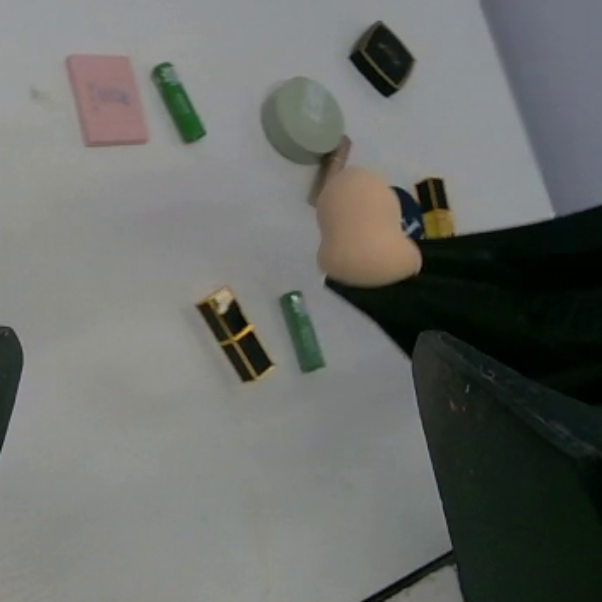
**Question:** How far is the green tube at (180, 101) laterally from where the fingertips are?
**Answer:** Left by 4.6 cm.

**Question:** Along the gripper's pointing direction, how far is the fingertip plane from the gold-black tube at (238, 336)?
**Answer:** 20.0 cm.

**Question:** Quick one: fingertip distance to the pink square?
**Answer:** 41.0 cm.

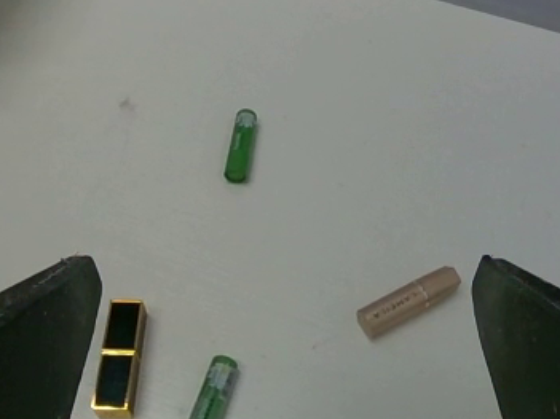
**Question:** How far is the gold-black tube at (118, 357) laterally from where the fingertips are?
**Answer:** Left by 10.6 cm.

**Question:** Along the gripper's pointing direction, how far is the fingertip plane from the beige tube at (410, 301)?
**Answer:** 14.5 cm.

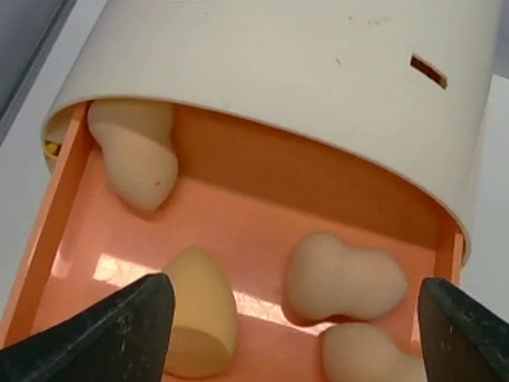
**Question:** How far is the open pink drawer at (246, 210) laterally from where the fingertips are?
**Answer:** Left by 3.0 cm.

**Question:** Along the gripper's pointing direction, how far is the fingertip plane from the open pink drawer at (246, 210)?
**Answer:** 10.9 cm.

